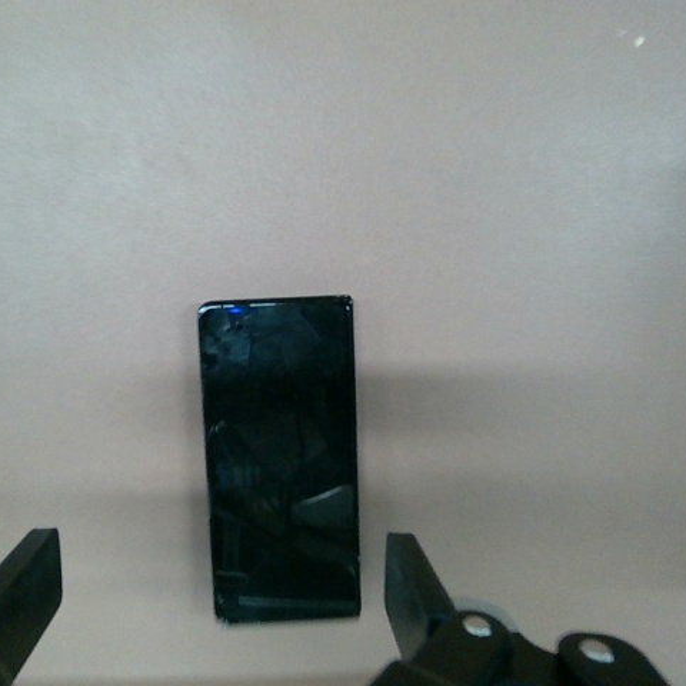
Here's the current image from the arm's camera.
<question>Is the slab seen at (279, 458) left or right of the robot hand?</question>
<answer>right</answer>
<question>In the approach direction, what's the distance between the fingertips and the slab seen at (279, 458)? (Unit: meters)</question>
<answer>approx. 0.087 m</answer>
